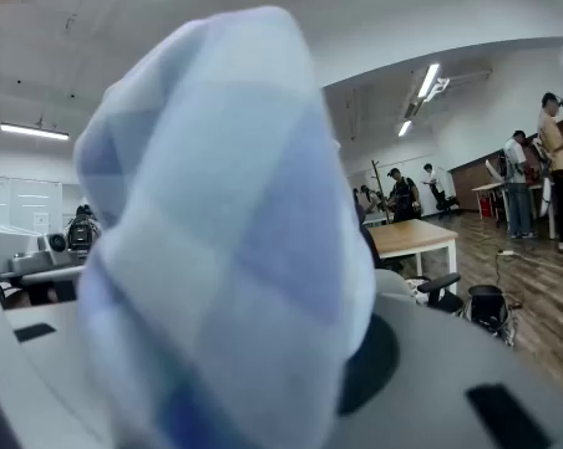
i need the depth for point (412, 229)
Measure in metres. Just the number. -> 1.62
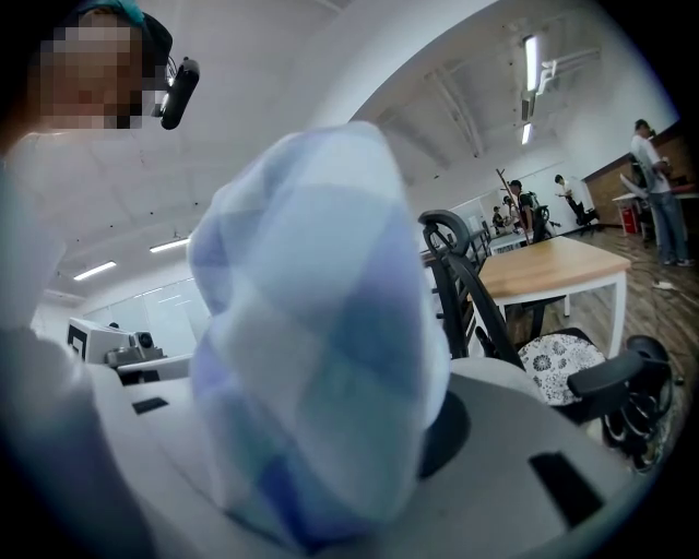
i need the depth for point (478, 294)
Measure in metres. Just the number. -> 0.28
